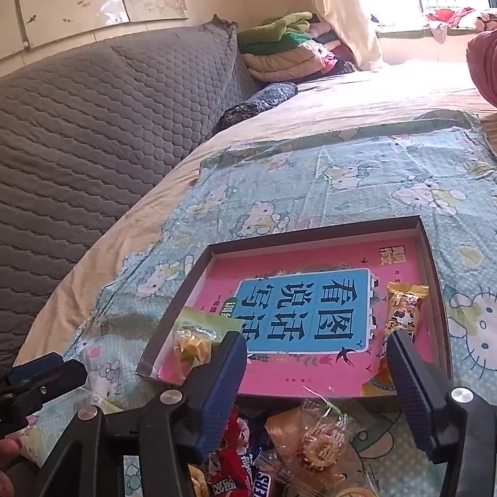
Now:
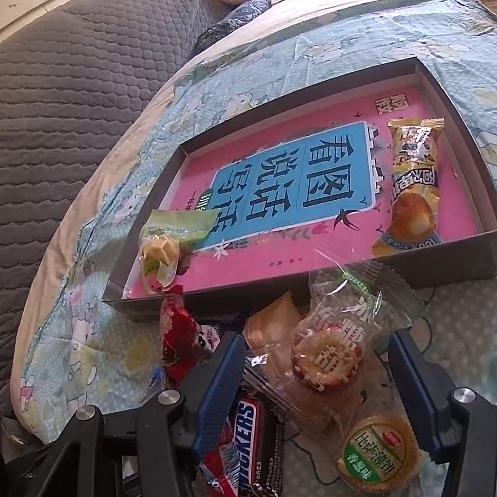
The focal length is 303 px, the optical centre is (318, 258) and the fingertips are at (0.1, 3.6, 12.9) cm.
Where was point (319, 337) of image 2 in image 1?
[320, 440]
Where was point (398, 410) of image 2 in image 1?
[367, 485]
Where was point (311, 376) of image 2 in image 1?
[315, 462]
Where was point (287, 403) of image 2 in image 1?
[292, 477]
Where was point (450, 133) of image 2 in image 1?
[432, 298]
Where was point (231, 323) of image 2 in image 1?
[255, 417]
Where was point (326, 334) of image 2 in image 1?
[324, 438]
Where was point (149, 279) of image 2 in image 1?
[183, 367]
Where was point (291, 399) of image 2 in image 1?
[296, 475]
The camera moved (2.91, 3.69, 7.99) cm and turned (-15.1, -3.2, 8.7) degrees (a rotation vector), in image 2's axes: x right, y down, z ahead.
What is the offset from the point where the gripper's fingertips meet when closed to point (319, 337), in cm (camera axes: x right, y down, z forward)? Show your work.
Same point in image 1: (320, 440)
Lens distortion: too large to triangulate
Depth ≈ 12.2 cm
Right of the camera = (x - centre x) * depth / focal length = (319 - 318) * 12.2 / 303 = 0.0 cm
Down from the camera = (y - centre y) * depth / focal length = (337 - 258) * 12.2 / 303 = 3.2 cm
From the fingertips = (right, down, depth) - fingertips = (0.0, 3.2, 12.2) - (0.1, 3.6, 12.9) = (-0.1, -0.4, -0.7) cm
Is that point where the fingertips would close? yes
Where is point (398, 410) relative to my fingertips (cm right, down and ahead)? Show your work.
Same point in image 1: (367, 485)
Lens distortion: too large to triangulate
Depth ≈ 12.5 cm
Right of the camera ≈ 3.7 cm
Down from the camera ≈ 7.1 cm
From the fingertips = (right, down, depth) - fingertips = (3.7, 7.1, 12.5) - (0.1, 3.6, 12.9) = (3.6, 3.5, -0.4) cm
Is that point where the fingertips would close? no
